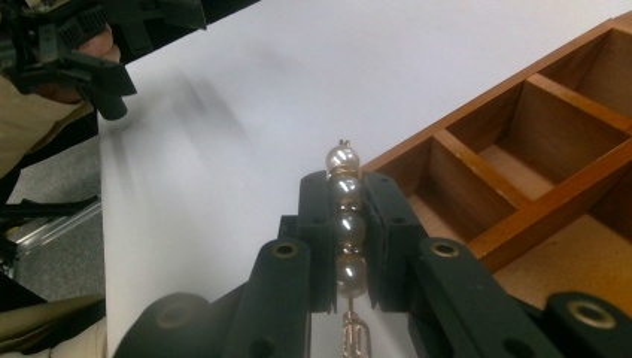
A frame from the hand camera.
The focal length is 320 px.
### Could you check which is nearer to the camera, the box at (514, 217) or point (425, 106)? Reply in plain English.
The box at (514, 217).

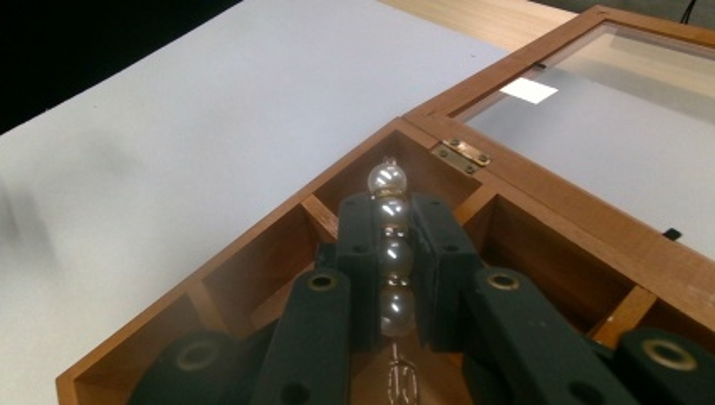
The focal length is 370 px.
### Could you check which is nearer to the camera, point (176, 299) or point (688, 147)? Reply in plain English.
Point (176, 299).

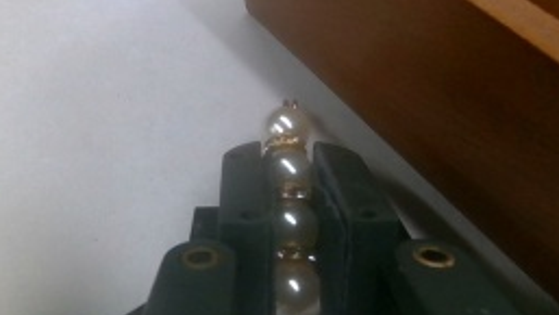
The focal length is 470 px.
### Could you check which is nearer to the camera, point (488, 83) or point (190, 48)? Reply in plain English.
Point (488, 83).

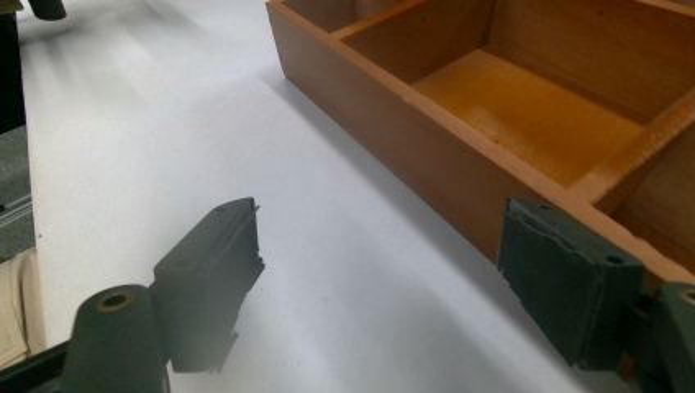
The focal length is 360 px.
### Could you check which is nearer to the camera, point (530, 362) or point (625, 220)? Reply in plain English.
Point (530, 362).

